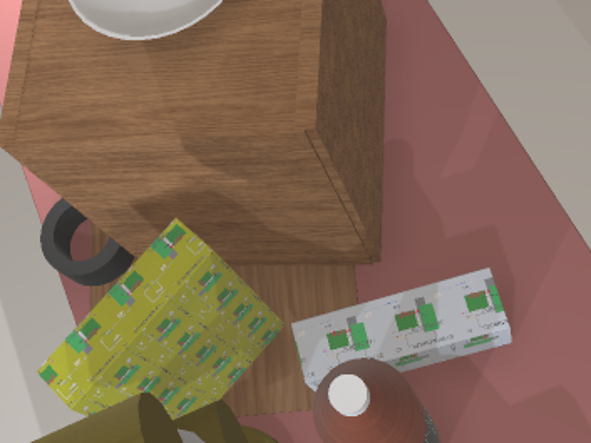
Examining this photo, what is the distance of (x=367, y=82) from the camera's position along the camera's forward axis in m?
1.055

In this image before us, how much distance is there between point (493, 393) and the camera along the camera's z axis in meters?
1.046

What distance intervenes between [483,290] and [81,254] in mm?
500

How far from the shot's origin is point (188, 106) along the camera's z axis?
81.6cm

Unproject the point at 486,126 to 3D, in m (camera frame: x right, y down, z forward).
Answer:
(0.221, -0.111, 1.147)

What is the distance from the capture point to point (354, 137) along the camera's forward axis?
0.961 metres

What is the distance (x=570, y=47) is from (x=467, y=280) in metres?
1.238

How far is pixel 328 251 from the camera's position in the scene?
3.542 feet

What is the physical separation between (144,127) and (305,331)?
325mm

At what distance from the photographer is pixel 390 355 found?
39.75 inches

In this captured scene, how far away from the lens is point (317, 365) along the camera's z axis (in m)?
1.023

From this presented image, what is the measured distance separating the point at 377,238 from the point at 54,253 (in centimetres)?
38.7

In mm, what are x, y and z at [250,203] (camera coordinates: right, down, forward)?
(-44, -18, 947)

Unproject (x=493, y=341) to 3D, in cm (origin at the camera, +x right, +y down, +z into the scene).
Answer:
(20.4, 12.4, 103.4)

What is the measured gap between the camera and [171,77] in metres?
0.829

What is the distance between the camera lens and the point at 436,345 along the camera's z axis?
1.003m
